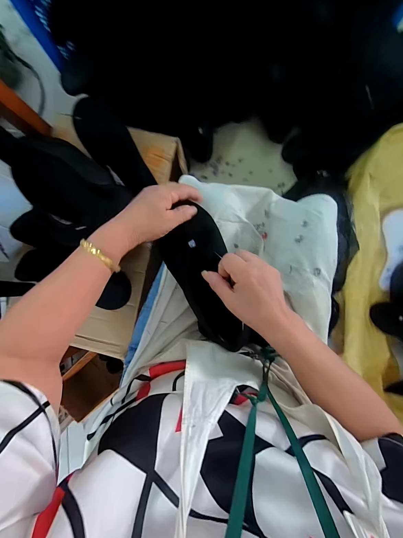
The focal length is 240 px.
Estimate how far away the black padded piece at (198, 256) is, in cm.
38.3
